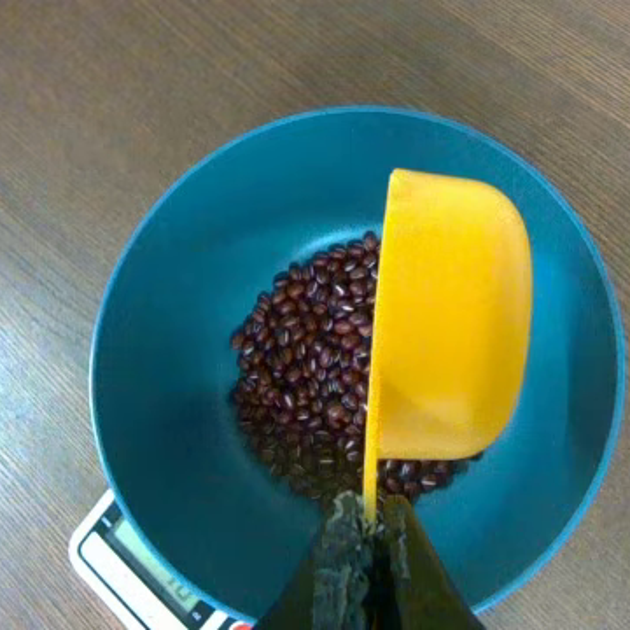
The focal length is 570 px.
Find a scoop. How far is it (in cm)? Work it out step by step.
Location: (455, 324)
Edges: (441, 459), (463, 178)
Size in pixels = √((463 − 441)² + (459 − 178)²) = 282 px
Physical size ≈ 5.5 cm
Depth = focal length × physical size / size in pixels = 570 × 5.5 / 282 = 11.1 cm
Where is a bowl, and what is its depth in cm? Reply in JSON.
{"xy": [165, 436], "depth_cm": 20.2}
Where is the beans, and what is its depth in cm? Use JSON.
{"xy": [305, 378], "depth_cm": 23.5}
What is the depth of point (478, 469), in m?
0.222
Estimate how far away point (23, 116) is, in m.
0.329
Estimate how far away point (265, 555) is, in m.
0.191
